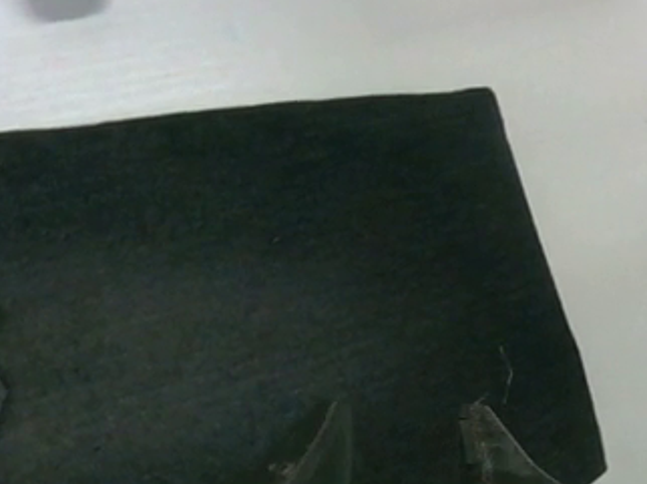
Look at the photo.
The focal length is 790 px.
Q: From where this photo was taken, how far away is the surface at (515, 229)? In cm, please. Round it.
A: 34 cm
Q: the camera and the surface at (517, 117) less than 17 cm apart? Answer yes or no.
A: no
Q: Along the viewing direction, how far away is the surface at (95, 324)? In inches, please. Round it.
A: 10 in
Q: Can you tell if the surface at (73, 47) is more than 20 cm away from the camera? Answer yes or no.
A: yes
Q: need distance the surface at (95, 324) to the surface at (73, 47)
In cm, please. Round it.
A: 11 cm
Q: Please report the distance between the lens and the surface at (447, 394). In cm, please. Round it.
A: 30 cm
